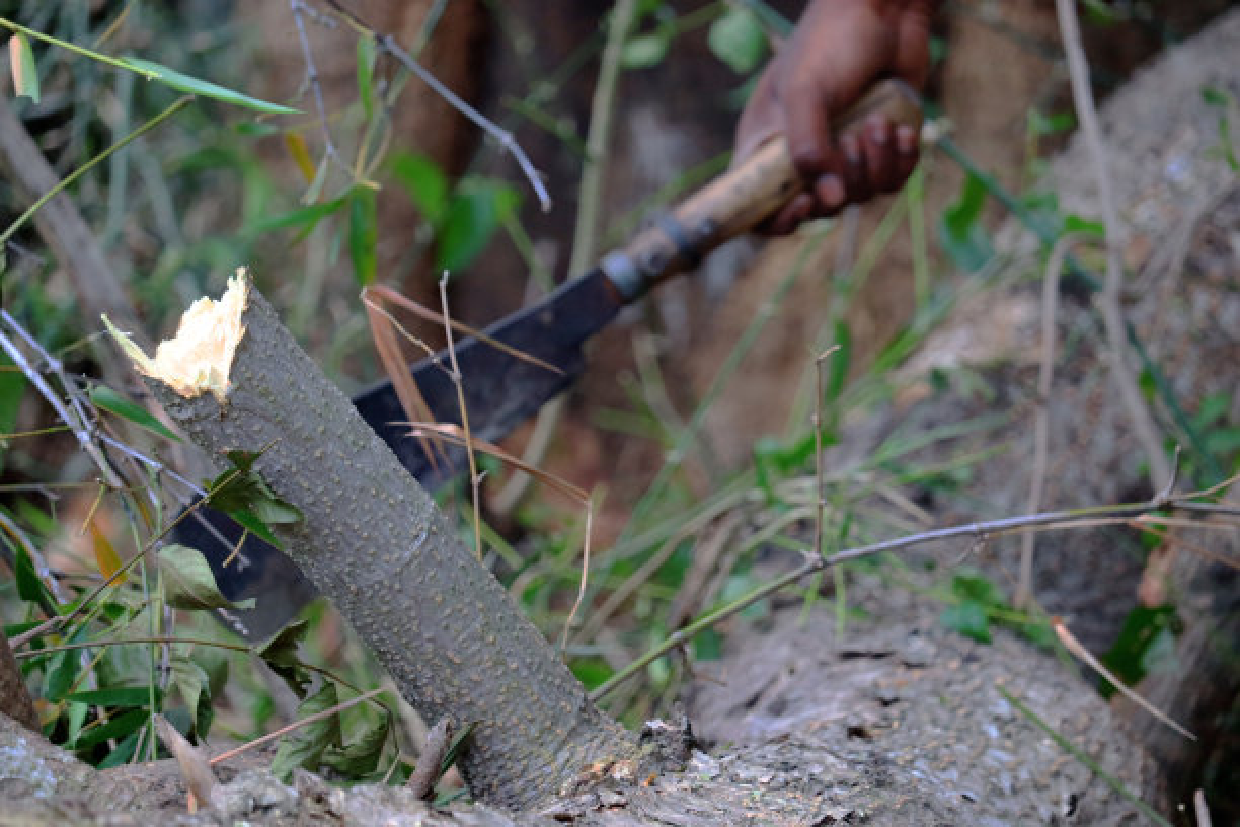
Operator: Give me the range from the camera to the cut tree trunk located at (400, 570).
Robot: 682 millimeters
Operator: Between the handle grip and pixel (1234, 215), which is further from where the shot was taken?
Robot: Pixel (1234, 215)
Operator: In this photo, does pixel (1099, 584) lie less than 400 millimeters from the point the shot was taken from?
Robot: No
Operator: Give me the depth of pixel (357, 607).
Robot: 685 millimeters
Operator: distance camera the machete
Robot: 928 millimeters
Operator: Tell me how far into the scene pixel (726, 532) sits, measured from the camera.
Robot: 1020 millimeters
